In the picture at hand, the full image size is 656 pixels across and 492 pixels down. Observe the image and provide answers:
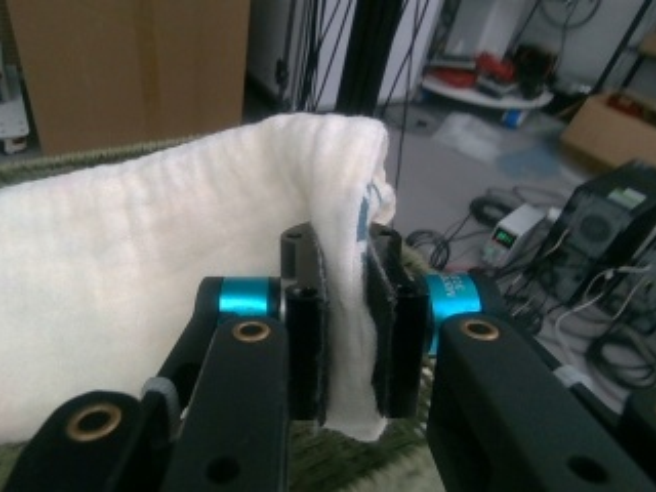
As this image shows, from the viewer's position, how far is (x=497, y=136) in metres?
2.426

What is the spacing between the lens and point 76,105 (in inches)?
57.34

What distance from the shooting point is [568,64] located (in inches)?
111.52

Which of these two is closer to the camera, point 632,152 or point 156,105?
point 156,105

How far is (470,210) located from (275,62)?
3.747 feet

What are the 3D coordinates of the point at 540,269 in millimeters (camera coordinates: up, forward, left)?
(-75, 1477, -672)

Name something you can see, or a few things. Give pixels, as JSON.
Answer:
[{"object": "towel", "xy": [62, 308]}]

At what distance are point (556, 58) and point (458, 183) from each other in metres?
1.368

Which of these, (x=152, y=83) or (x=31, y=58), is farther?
(x=152, y=83)

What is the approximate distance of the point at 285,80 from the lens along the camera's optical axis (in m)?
1.973

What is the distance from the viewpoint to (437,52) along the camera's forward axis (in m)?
2.657

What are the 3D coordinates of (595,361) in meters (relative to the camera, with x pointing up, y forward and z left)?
(-0.326, 1.311, -0.747)

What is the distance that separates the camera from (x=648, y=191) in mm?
1354

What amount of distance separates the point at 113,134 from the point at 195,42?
0.451 metres

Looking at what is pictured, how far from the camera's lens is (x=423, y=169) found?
6.710 feet

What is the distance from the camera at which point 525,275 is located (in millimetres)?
1500

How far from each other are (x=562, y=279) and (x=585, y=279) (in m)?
0.064

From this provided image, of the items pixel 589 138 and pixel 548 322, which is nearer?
pixel 548 322
